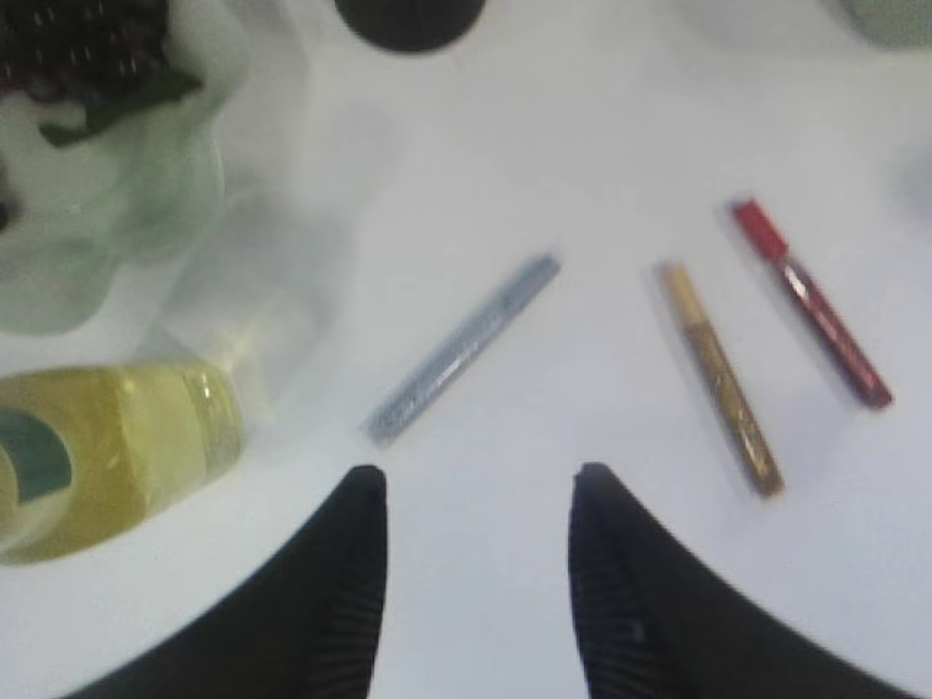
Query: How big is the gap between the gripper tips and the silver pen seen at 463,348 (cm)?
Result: 23 centimetres
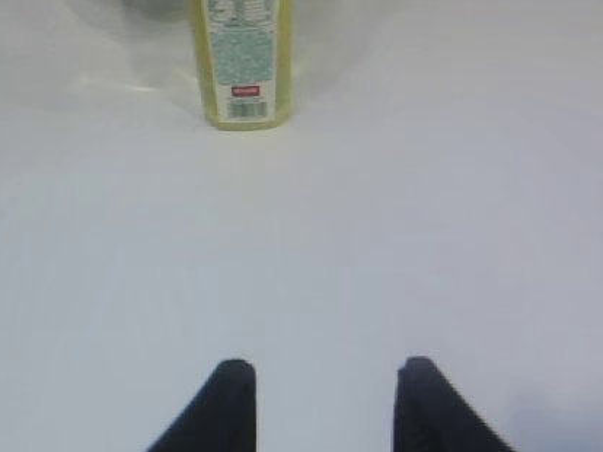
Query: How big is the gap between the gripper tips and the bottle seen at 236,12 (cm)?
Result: 33 centimetres
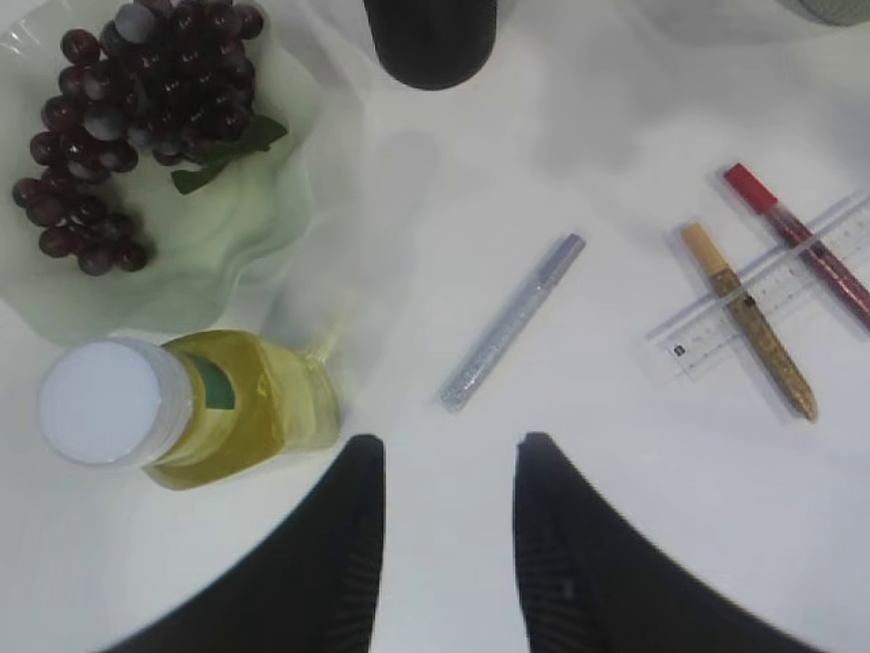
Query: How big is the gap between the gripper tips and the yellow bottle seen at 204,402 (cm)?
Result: 13 centimetres
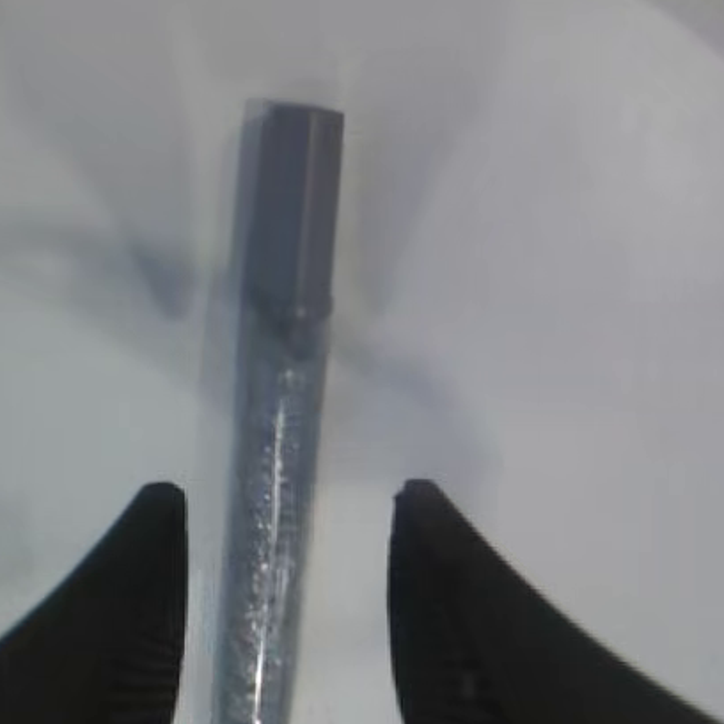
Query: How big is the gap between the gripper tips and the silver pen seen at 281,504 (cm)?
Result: 3 centimetres
